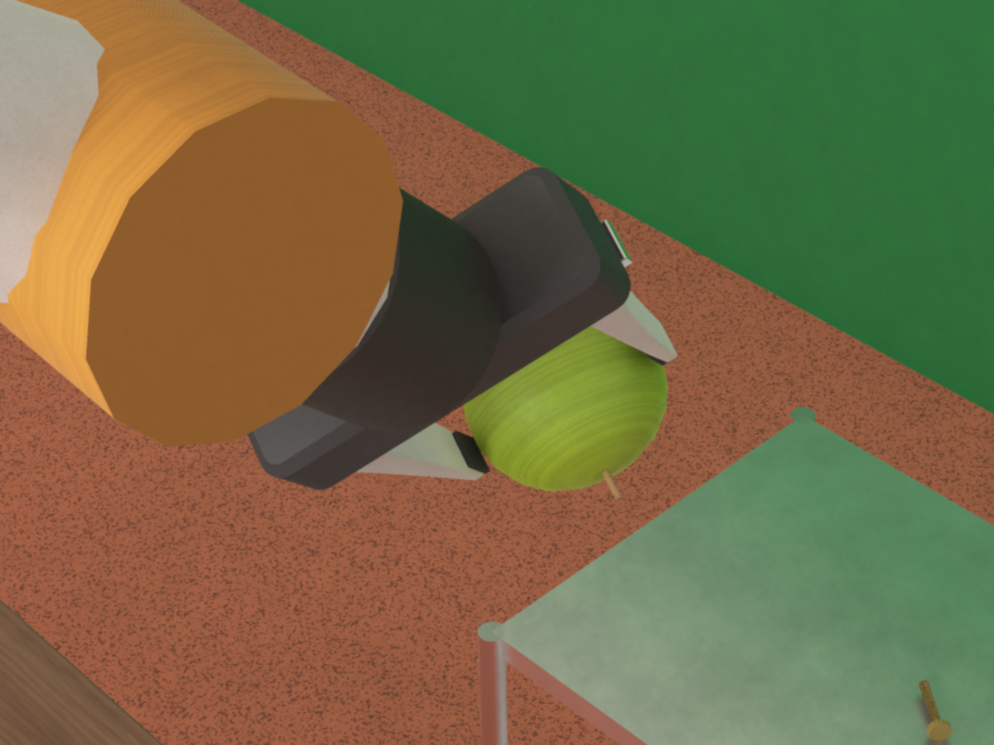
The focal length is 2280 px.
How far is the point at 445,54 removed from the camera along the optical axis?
128.06 inches

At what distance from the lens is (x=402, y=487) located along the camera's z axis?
2675mm

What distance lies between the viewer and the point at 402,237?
1.850 feet

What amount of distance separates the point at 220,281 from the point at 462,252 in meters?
0.14

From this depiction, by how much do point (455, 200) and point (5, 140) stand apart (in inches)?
106.28

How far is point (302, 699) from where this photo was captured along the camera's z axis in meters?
2.41

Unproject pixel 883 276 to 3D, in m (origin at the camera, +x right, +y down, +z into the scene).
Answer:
(0.473, -0.118, 2.796)

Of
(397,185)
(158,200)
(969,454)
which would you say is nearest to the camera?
(158,200)

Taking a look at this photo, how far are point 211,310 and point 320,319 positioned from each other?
32mm

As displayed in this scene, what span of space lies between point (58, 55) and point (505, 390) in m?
0.29

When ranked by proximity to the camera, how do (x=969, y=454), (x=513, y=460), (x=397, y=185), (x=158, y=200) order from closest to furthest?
1. (x=158, y=200)
2. (x=397, y=185)
3. (x=513, y=460)
4. (x=969, y=454)

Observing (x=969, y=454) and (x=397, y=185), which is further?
(x=969, y=454)

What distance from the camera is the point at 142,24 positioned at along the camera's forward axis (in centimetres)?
48.4

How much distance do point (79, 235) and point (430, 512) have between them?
2193 millimetres

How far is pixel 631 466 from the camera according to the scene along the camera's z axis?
106.21 inches

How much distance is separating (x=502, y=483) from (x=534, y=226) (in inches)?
81.10

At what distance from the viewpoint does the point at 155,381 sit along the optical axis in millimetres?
476

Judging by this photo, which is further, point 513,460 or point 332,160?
point 513,460

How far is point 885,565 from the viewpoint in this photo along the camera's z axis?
1488 mm

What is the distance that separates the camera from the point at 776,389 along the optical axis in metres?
2.81

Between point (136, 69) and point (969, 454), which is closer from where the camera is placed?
point (136, 69)

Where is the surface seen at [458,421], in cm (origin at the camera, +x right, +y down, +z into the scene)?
(-4.7, 6.0, 276.8)

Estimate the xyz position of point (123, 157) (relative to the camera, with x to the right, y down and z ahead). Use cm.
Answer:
(-7.4, -4.3, 45.4)
